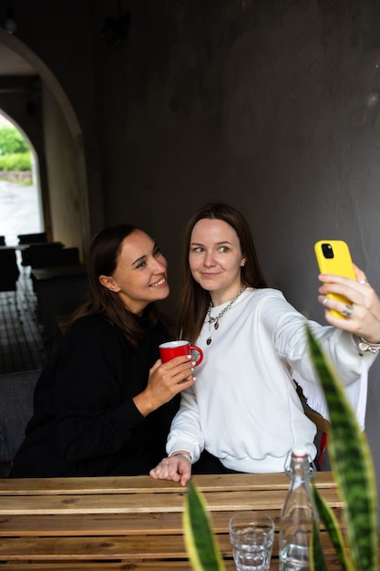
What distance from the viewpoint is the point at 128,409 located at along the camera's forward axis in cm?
181

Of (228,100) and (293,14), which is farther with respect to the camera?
(228,100)

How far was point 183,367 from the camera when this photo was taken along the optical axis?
69.2 inches

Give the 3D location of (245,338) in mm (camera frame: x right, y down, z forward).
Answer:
(179, 171, 1917)

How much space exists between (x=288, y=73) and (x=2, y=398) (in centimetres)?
193

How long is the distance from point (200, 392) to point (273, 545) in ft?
2.55

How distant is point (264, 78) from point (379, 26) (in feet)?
3.39

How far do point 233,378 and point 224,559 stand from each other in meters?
0.74

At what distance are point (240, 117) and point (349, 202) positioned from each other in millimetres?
1330

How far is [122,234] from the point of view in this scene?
2.11m

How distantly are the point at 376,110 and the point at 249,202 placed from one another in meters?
1.34

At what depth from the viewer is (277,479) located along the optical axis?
5.17ft

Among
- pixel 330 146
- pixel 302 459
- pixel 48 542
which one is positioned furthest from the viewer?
pixel 330 146

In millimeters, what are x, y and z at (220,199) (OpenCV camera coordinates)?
(205, -571, 3953)

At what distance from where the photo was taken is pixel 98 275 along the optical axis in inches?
83.4

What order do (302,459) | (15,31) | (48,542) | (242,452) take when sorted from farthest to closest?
(15,31) → (242,452) → (48,542) → (302,459)

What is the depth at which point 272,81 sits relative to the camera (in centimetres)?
299

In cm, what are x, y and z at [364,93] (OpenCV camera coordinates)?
(65, -71, 221)

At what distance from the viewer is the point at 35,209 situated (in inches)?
781

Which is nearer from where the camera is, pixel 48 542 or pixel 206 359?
pixel 48 542

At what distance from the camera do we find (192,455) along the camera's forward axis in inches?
72.7

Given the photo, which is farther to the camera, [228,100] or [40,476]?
[228,100]

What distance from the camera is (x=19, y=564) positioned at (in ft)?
4.14
